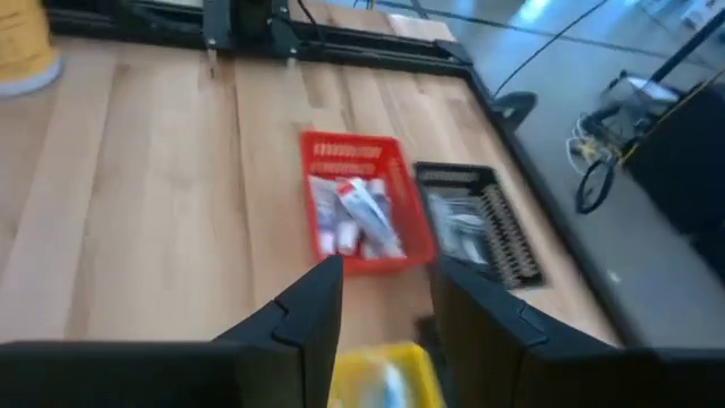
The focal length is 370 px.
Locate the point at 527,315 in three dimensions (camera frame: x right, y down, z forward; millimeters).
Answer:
(31, 21, 69)

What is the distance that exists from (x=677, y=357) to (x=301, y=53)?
56.6 cm

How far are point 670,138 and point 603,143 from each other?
1.237 feet

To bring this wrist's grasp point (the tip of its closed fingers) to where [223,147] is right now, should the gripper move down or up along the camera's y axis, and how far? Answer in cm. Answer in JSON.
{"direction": "up", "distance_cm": 8.3}

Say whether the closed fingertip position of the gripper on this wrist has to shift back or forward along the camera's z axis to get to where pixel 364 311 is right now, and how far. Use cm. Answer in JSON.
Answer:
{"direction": "forward", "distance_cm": 24.1}

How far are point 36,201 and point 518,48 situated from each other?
3.27 m

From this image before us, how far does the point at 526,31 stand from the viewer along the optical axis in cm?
314.4

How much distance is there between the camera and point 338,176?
43.1cm

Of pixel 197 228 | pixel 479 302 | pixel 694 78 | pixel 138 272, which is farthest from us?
pixel 694 78

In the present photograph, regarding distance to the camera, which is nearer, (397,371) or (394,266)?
(397,371)

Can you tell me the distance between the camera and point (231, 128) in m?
0.43

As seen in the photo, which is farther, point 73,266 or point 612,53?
point 612,53

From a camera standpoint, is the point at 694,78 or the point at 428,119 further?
the point at 694,78

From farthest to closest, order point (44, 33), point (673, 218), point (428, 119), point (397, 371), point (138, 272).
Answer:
point (673, 218), point (428, 119), point (44, 33), point (138, 272), point (397, 371)

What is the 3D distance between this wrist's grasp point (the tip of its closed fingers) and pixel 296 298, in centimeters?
4.2

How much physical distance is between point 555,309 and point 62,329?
47.1 cm

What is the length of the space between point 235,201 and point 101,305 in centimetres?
14.4

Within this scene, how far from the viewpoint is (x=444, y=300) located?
0.302 ft

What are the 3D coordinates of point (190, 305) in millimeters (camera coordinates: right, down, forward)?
(-142, 84, 308)

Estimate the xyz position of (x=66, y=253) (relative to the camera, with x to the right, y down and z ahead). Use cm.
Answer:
(-24.4, 4.0, 30.2)

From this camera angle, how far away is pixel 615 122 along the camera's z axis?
252.5 centimetres

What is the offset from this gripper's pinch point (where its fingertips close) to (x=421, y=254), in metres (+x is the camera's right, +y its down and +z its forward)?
(0.047, 0.028, 0.237)

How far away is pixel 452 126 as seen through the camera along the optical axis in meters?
0.56

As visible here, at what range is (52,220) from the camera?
1.028ft

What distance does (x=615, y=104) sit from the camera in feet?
8.69

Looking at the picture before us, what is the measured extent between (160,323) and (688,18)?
18.374 ft

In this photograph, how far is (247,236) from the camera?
0.36 metres
